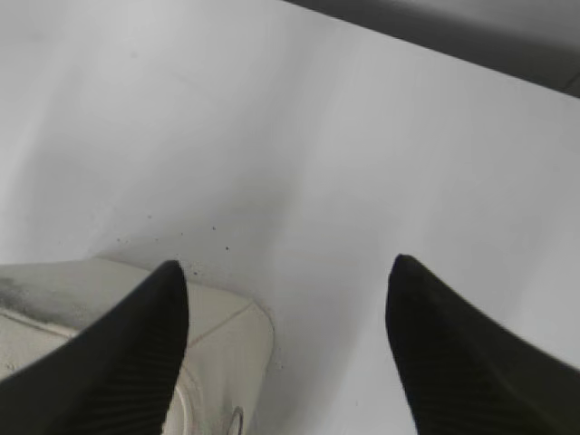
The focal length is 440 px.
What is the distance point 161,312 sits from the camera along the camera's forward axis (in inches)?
3.88

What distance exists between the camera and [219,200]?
34.1 cm

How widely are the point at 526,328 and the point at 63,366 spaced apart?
28.8 centimetres

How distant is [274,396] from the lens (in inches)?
12.53

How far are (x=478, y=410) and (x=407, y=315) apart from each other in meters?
0.034

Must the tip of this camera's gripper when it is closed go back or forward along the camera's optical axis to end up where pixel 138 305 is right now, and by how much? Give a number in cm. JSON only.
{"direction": "back", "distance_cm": 2.9}

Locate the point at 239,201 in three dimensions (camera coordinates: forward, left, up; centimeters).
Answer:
(33.7, 4.0, -0.1)

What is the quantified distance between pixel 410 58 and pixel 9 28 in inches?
13.92

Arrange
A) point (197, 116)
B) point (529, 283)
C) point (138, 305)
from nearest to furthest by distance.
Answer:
point (138, 305) < point (529, 283) < point (197, 116)

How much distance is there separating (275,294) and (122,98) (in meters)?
0.204

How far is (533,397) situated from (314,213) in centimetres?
26.3

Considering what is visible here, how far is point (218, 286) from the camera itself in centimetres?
33.5

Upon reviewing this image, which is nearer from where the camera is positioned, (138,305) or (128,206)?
(138,305)

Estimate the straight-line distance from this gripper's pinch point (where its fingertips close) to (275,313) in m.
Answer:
0.210

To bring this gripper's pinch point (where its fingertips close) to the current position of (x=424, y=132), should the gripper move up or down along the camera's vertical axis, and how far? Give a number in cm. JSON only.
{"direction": "up", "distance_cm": 7.3}

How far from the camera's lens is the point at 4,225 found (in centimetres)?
38.4

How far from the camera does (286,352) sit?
319mm

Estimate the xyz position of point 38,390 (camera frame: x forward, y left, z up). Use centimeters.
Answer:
(6.6, 3.7, -2.8)

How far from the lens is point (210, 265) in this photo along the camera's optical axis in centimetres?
33.8

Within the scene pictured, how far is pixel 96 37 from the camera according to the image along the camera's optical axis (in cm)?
38.2

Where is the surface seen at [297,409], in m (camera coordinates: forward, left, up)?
(0.314, -0.004, -0.146)

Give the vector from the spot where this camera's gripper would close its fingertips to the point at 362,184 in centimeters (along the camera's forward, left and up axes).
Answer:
(19.7, -5.1, 3.7)

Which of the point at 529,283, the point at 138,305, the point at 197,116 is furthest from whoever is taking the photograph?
the point at 197,116

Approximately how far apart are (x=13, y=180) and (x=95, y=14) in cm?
15.9

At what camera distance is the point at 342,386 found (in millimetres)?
308

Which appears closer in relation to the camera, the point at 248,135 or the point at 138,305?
the point at 138,305

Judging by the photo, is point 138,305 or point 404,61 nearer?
point 138,305
